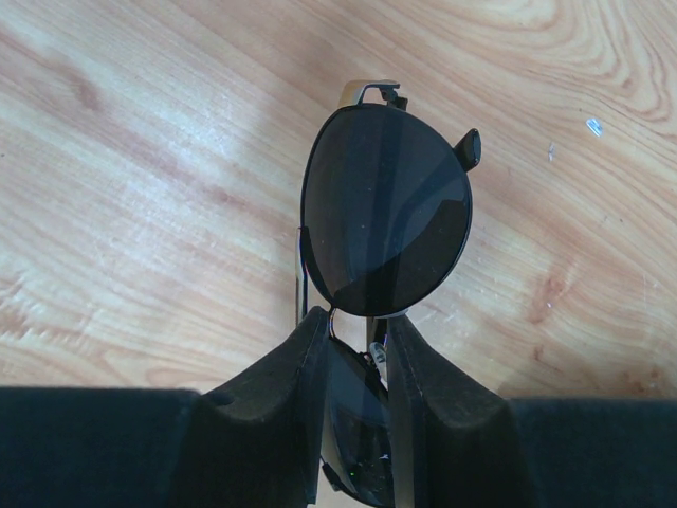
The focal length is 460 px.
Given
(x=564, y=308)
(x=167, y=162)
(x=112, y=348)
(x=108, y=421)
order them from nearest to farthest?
(x=108, y=421) < (x=167, y=162) < (x=112, y=348) < (x=564, y=308)

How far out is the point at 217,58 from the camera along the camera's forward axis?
0.163 meters

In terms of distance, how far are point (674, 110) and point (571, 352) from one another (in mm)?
123

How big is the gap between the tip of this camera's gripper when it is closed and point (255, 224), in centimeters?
6.2

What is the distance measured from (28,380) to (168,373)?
0.055 m

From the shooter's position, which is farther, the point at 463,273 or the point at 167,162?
the point at 463,273

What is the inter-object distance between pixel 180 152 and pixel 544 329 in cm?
18.4

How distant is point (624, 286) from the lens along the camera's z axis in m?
0.220

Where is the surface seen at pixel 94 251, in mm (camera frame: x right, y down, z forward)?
(-93, -1, 179)

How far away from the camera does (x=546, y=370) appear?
23.0 centimetres

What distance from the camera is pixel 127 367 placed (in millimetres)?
197

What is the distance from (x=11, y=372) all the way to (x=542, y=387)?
24.5cm

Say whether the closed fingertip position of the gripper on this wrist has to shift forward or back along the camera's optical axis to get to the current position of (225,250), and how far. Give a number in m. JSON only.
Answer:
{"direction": "forward", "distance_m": 0.037}

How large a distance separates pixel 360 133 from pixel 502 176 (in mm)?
99

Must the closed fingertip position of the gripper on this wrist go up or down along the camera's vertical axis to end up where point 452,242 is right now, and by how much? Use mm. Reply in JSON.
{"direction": "up", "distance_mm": 23}

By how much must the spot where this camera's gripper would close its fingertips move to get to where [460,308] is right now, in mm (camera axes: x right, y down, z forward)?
(50, 5, 62)

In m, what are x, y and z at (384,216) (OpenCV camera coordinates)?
(0.012, -0.009, 0.114)

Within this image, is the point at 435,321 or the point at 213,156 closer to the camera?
the point at 213,156

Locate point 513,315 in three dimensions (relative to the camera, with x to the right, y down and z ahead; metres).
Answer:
(0.085, 0.030, 0.216)

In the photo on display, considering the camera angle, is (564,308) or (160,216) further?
(564,308)

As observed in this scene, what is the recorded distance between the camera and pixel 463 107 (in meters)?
0.181

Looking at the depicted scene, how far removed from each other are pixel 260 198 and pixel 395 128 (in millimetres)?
81

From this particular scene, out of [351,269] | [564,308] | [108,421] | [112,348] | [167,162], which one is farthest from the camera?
[564,308]

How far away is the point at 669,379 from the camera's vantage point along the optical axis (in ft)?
0.805

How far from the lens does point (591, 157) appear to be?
195 millimetres

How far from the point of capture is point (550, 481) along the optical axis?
1.15 inches

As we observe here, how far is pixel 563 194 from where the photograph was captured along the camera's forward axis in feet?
0.652
